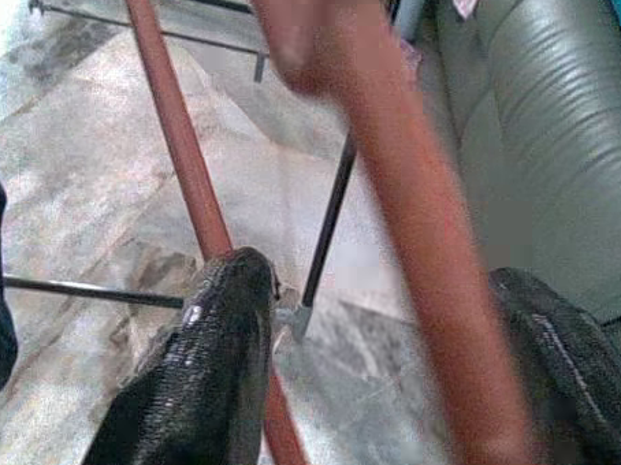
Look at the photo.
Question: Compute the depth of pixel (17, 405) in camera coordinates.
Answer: 27.5 in

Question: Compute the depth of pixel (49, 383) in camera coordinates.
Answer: 28.5 in

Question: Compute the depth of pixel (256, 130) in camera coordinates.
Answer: 42.0 in

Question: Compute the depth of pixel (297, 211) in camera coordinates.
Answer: 38.5 in

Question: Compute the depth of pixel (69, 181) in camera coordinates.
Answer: 35.9 in

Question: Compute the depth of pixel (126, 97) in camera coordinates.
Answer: 41.1 in

